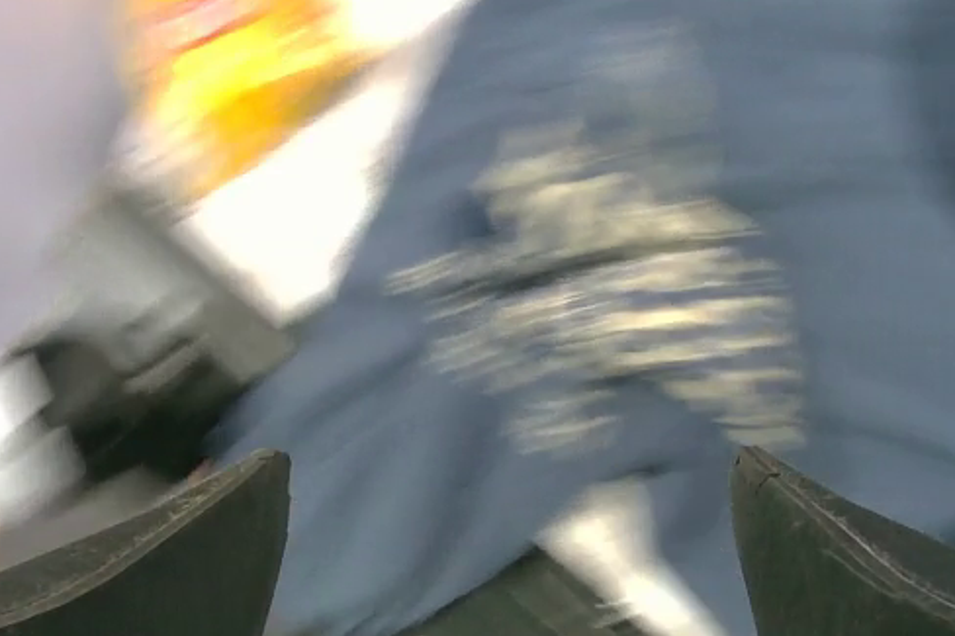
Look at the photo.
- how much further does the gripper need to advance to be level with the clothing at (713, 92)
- 0.238m
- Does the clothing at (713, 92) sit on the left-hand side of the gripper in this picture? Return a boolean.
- False
